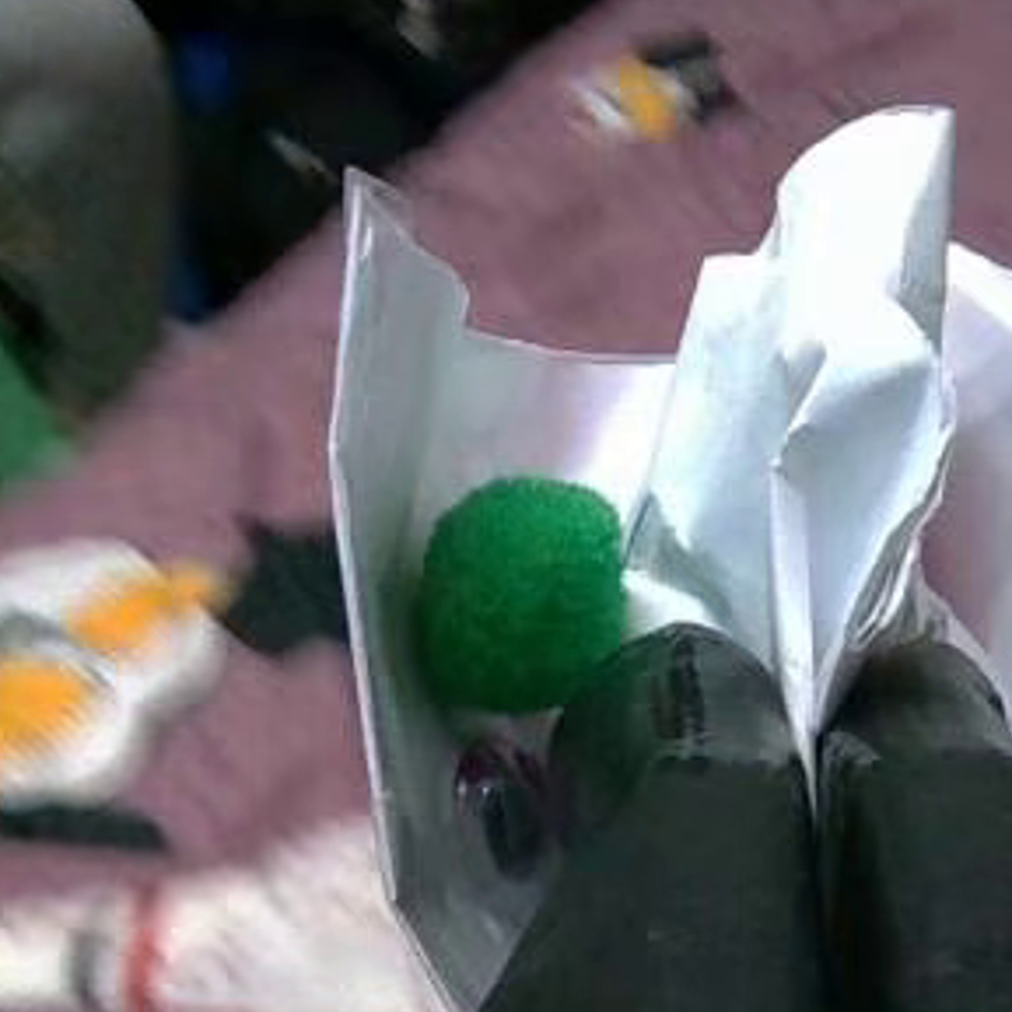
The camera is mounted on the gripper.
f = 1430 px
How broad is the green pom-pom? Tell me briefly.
1.5 centimeters, roughly.
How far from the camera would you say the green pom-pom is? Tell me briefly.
The green pom-pom sits about 10.4 centimeters away.
